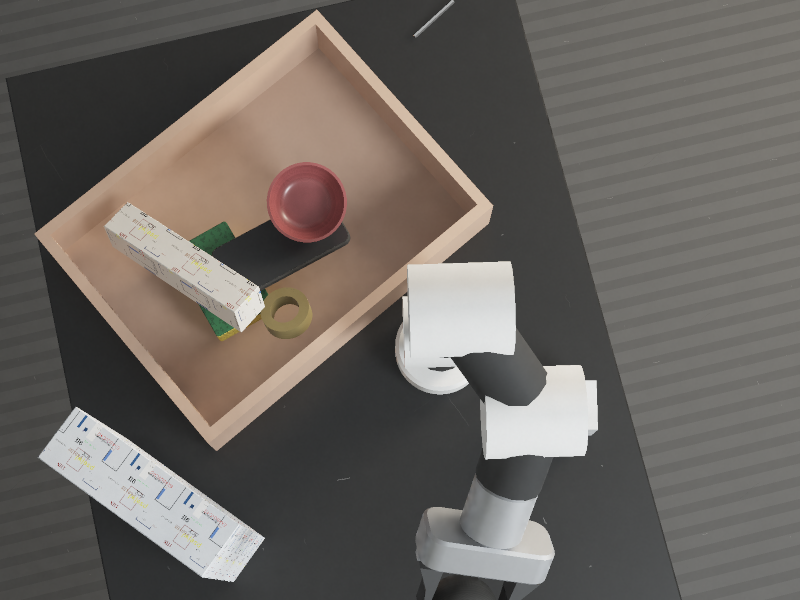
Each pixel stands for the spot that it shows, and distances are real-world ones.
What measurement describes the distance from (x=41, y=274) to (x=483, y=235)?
1.199m

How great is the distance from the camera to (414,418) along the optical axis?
1.626m

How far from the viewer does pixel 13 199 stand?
2645 mm

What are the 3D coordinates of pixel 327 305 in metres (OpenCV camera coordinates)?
(-0.082, 0.006, 1.649)

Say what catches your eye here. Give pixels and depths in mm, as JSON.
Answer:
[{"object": "bowl", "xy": [306, 202], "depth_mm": 1613}]

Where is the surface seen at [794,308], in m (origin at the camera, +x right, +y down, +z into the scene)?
(0.703, 0.015, 2.610)

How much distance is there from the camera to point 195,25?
271.4 centimetres

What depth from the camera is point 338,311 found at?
1.648 m

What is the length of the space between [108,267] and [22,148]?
176mm

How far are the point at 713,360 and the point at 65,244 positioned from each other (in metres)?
1.336

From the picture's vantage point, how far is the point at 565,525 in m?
1.603

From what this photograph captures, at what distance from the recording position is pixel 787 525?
8.305 feet

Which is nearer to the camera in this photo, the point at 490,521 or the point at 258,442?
the point at 490,521

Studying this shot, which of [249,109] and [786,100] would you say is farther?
[786,100]

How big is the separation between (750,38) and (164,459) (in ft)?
5.154

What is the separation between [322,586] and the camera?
1588 mm

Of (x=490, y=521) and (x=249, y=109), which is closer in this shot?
(x=490, y=521)

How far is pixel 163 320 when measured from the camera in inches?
64.75
